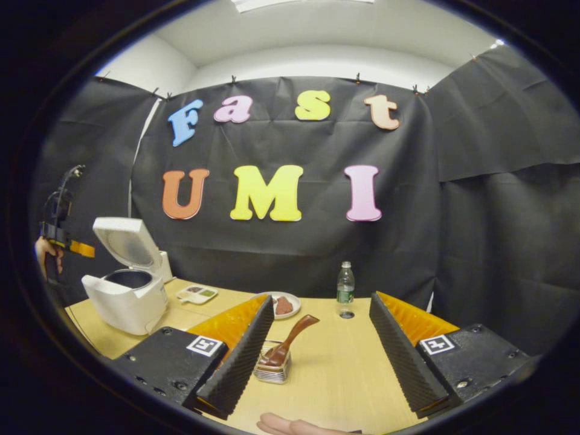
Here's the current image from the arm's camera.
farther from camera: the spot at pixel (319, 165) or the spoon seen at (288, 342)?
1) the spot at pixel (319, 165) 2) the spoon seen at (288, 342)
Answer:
1
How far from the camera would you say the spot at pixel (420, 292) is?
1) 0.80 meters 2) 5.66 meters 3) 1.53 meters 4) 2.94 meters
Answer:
1
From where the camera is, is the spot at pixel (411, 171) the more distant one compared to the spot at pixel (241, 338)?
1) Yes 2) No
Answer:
1
